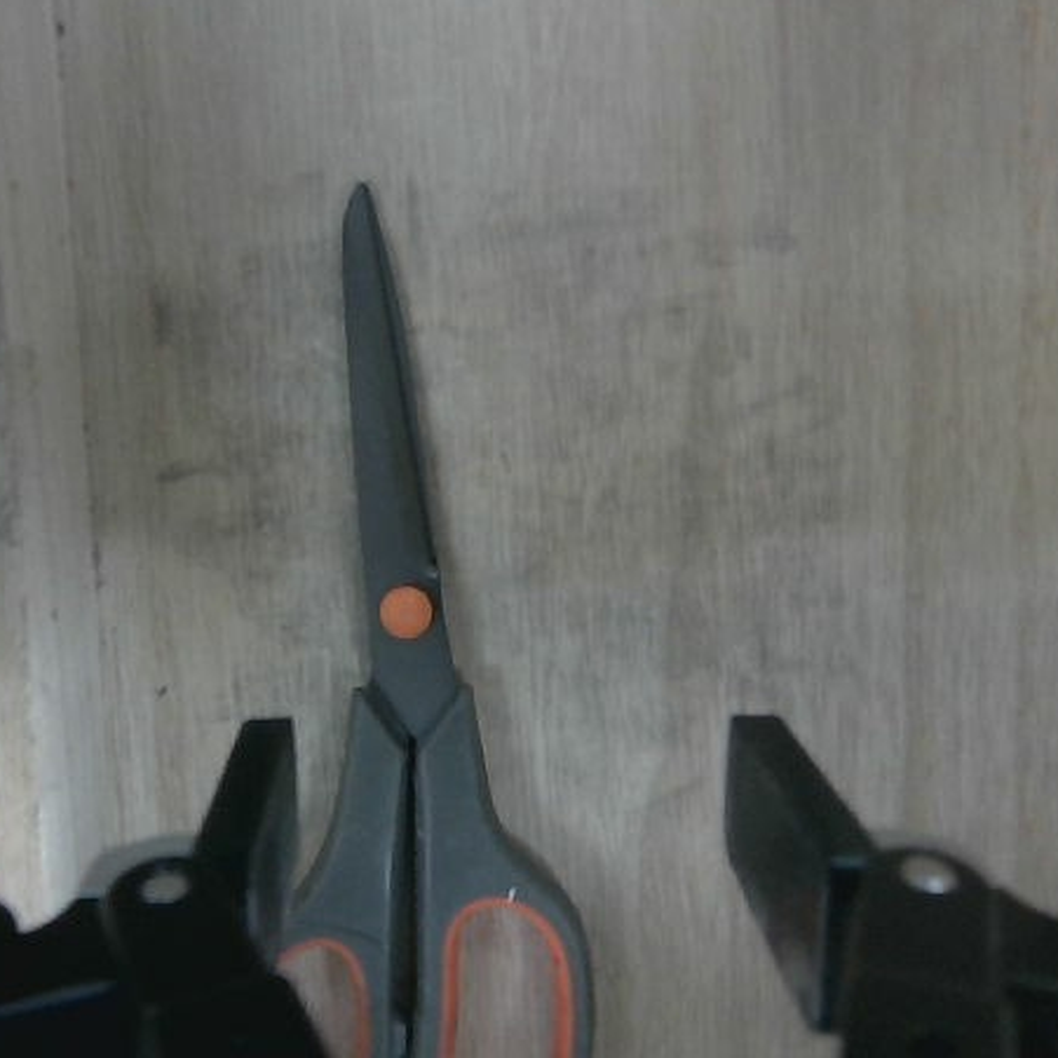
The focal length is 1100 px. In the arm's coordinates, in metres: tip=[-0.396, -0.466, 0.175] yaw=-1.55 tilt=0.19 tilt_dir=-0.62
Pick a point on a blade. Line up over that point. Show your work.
Blade: pixel (409, 669)
Going straight down, the gripper lands at: (474, 682)
Offset right in the picture ~ -0.012 m
Offset up in the picture ~ 0.002 m
Picture right, in the arm's axes = (cos(yaw), sin(yaw)) = (cos(-1.55), sin(-1.55)) = (0.021, -1.000)
Picture up, in the arm's axes = (-sin(yaw), cos(yaw)) = (1.000, 0.021)
Move = offset right * picture right + offset up * picture up = -0.012 * (0.021, -1.000) + 0.002 * (1.000, 0.021) = (0.002, 0.012) m
New position = tip + move = (-0.396, -0.466) + (0.002, 0.012) = (-0.394, -0.454) m
Length of the move = sqrt(0.002**2 + 0.012**2) = 0.012 m
Lined up already (within 0.02 m)? 0.012 < 0.02, so yes
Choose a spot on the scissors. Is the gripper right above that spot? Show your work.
Scissors: pixel (421, 857)
Going straight down, the gripper lands at: (474, 682)
Offset right in the picture ~ -0.011 m
Offset up in the picture ~ -0.033 m
Picture right, in the arm's axes = (cos(yaw), sin(yaw)) = (cos(-1.55), sin(-1.55)) = (0.021, -1.000)
Picture up, in the arm's axes = (-sin(yaw), cos(yaw)) = (1.000, 0.021)
Move = offset right * picture right + offset up * picture up = -0.011 * (0.021, -1.000) + (-0.033) * (1.000, 0.021) = (-0.033, 0.010) m
New position = tip + move = (-0.396, -0.466) + (-0.033, 0.010) = (-0.429, -0.456) m
Length of the move = sqrt((-0.033)**2 + 0.010**2) = 0.034 m
Lined up (within 0.02 m)? 0.034 >= 0.02, so no
